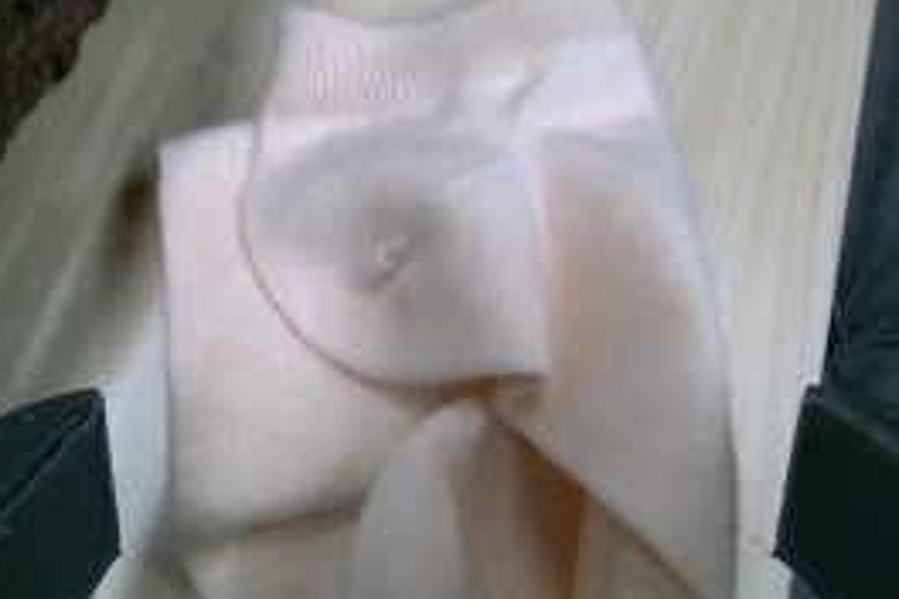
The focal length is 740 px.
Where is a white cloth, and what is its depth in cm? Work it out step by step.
Position in the image: (451, 461)
Opposite edges: (171, 409), (720, 356)
Apparent size = sqrt((720 - 171)^2 + (409 - 356)^2) = 552 px
Real size: about 8.3 cm
Depth = focal length * real size / apparent size = 740 * 8.3 / 552 = 11.1 cm
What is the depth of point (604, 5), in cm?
13.5
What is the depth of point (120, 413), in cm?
13.2
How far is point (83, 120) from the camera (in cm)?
14.4
